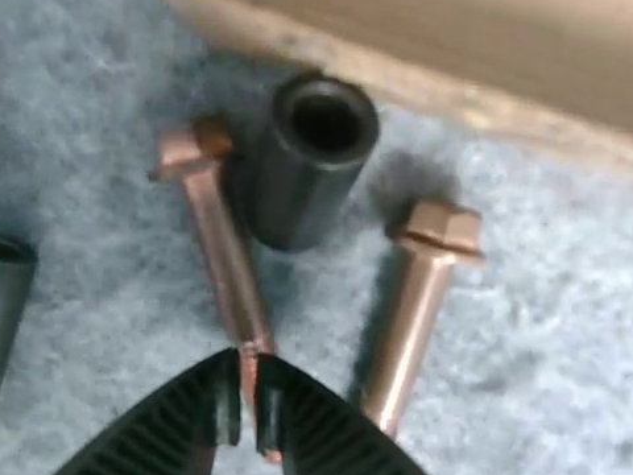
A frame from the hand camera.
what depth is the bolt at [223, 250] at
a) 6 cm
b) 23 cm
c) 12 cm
c) 12 cm

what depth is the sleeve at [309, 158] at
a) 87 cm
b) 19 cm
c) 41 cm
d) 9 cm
d) 9 cm

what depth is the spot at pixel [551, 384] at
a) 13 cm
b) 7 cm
a) 13 cm

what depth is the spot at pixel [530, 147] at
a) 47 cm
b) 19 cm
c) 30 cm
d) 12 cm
d) 12 cm

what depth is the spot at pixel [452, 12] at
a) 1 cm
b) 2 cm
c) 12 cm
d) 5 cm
c) 12 cm

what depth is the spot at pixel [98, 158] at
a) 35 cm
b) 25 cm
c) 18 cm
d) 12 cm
d) 12 cm

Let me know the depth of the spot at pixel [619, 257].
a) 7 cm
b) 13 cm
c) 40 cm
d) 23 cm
b) 13 cm

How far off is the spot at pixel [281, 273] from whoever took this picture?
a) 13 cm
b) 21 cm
a) 13 cm

